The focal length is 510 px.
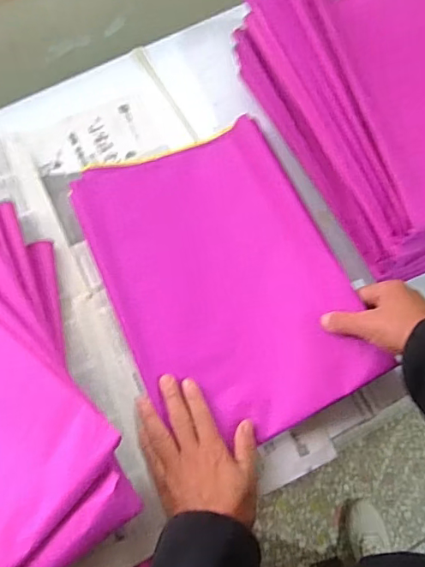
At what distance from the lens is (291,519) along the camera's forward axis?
4.135ft

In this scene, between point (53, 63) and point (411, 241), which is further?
point (53, 63)

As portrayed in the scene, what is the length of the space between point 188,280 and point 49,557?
30.0 cm

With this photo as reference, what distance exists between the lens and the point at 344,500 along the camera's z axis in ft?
4.148

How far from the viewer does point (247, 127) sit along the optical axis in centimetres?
63.4

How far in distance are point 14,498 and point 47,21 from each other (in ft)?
2.048

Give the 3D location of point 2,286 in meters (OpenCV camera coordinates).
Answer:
(-0.213, 0.004, 0.531)

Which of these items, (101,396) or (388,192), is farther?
(101,396)

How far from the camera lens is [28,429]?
0.458 meters

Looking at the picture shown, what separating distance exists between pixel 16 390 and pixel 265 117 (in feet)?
1.456

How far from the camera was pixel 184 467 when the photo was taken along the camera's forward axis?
1.596 feet

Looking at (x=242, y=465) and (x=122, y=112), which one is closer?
(x=242, y=465)

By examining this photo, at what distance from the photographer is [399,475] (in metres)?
1.271

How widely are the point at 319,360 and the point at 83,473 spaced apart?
248 millimetres

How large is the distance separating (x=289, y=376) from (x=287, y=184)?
224mm

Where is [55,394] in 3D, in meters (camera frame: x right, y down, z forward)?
(-0.143, 0.102, 0.470)

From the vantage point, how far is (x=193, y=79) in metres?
0.709

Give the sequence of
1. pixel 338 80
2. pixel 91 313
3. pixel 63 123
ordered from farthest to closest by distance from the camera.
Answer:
pixel 63 123 > pixel 91 313 > pixel 338 80

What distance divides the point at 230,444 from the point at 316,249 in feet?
0.744

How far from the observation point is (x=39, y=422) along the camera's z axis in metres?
0.460

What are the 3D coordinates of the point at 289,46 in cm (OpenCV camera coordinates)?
(8.6, -26.1, 56.8)

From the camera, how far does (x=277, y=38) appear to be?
1.905 ft

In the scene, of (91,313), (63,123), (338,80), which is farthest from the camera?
(63,123)
